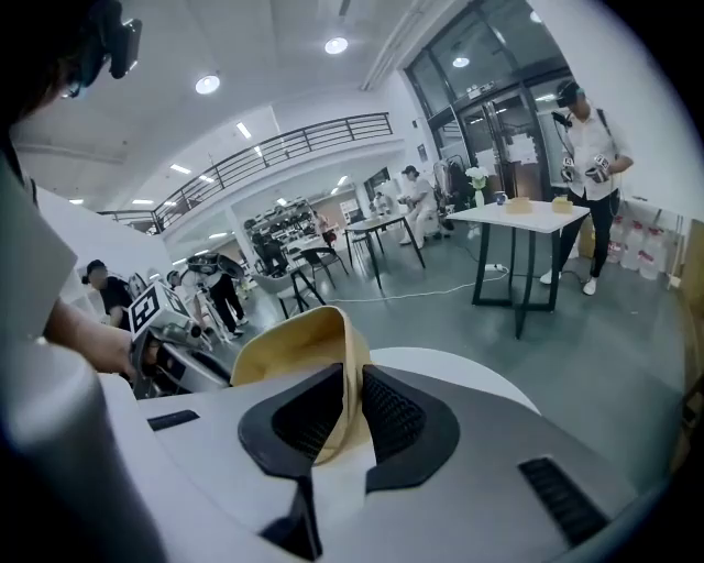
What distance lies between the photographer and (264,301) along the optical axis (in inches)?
119.55

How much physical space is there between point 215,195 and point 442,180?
19.288 feet

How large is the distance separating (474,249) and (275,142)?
17.574 feet

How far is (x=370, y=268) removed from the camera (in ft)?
8.554

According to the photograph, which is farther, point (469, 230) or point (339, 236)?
point (339, 236)

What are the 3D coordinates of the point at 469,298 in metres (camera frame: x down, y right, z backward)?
(0.110, 1.002, -1.266)

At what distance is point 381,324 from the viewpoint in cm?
142.0

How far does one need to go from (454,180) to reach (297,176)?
153.16 inches

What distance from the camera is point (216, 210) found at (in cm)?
360.6

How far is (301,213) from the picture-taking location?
4310mm

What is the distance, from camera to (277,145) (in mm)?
3551

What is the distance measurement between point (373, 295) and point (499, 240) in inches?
82.31

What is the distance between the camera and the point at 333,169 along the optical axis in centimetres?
422.1

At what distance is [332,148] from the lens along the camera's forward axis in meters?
3.726

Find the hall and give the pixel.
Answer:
(518,220)

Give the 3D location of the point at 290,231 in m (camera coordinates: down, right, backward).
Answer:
(-1.525, -1.733, -4.399)

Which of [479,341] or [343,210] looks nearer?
[479,341]

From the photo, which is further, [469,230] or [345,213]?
[345,213]
